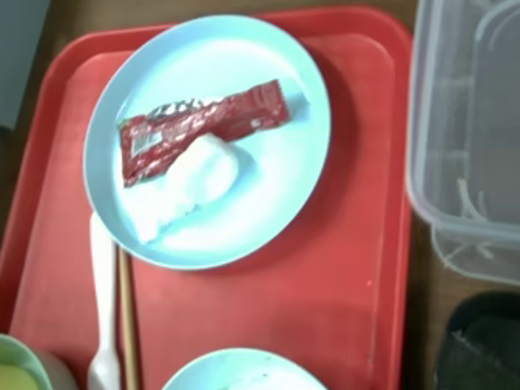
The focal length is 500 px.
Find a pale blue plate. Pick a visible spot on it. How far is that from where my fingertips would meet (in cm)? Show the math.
Where the fingertips would meet: pixel (191, 355), depth ~ 9.5 cm
Pale blue plate: pixel (216, 56), depth ~ 36.4 cm
Ahead = object depth - fingertip depth = 36.4 - 9.5 = 26.9 cm
Right of the fingertips ~ 1.8 cm
Down from the fingertips ~ -11.9 cm
Straight-line distance = sqrt(ahead**2 + right**2 + down**2) = sqrt(26.9**2 + 1.8**2 + (-11.9)**2) = 29.5 cm
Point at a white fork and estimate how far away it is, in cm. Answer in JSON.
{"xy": [102, 372], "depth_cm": 33.8}
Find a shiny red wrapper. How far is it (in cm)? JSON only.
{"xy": [158, 134], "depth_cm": 36.5}
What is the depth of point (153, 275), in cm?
35.2
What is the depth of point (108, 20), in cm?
44.8
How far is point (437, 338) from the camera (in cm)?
26.9
